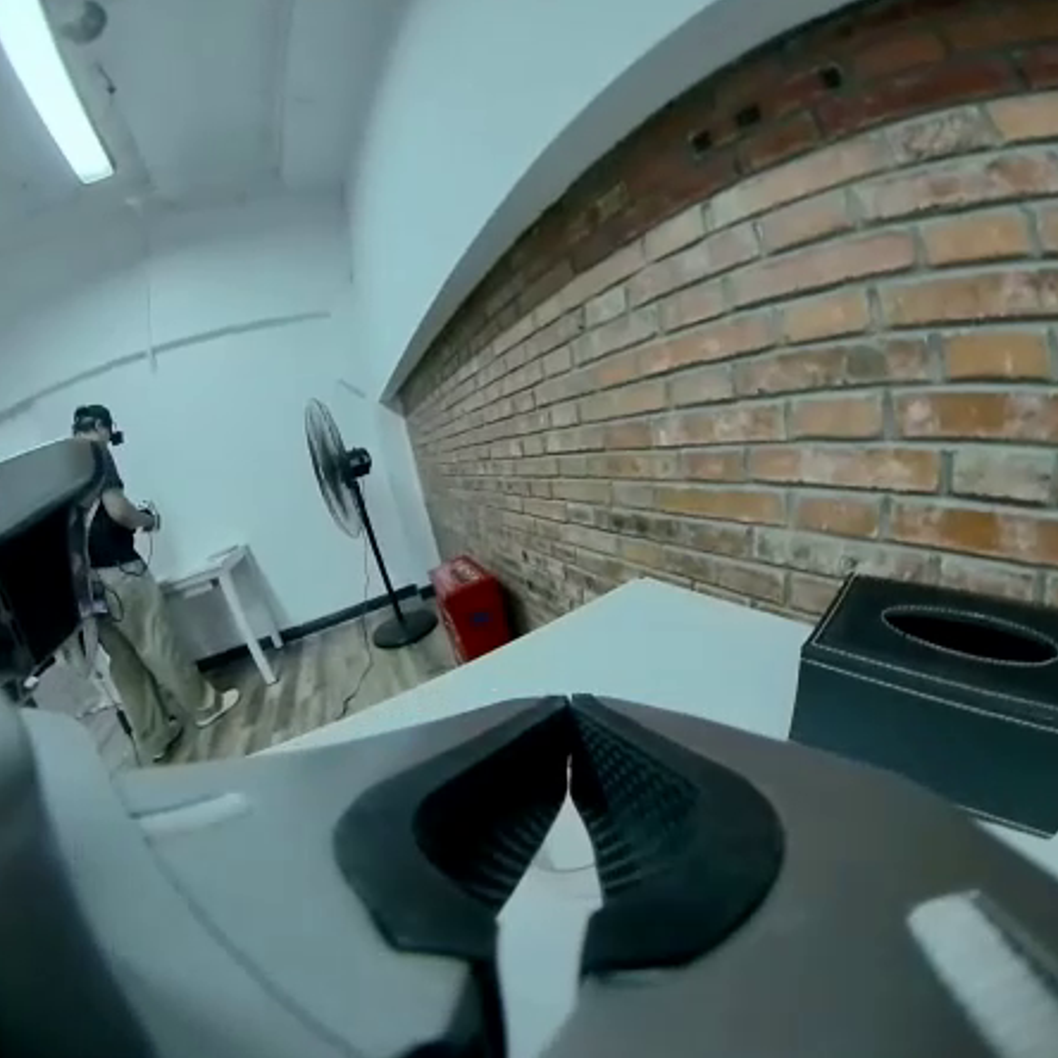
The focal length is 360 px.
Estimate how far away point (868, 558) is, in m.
0.375
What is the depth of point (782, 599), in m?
0.496
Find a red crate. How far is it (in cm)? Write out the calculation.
Pixel: (470, 604)
Edges: (441, 618), (502, 592)
Apparent size = √((502 − 441)² + (618 − 592)²) = 66 px
Real size ≈ 27.4 cm
Distance = focal length × real size / apparent size = 360 × 27.4 / 66 = 149.5 cm
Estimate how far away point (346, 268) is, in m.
2.211
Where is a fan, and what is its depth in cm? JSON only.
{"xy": [339, 468], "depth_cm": 190.2}
